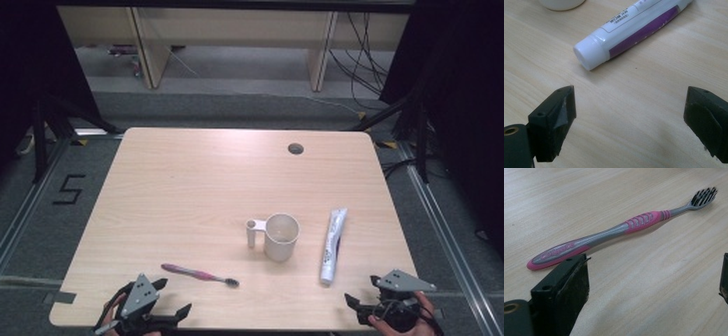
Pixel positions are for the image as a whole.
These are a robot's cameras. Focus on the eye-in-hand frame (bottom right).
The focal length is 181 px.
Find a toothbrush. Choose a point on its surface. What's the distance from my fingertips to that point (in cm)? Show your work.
Where the fingertips would meet: pixel (655, 262), depth ≈ 11.4 cm
Toothbrush: pixel (622, 229), depth ≈ 15.8 cm
Ahead = object depth - fingertip depth = 15.8 - 11.4 = 4.4 cm
Right of the fingertips ≈ -2.5 cm
Down from the fingertips ≈ -2.5 cm
Total distance = √(ahead² + right² + down²) = √(4.4² + (-2.5)² + (-2.5)²) = 5.6 cm
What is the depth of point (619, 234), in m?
0.159
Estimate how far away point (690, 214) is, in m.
0.184
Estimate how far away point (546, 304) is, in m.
0.063
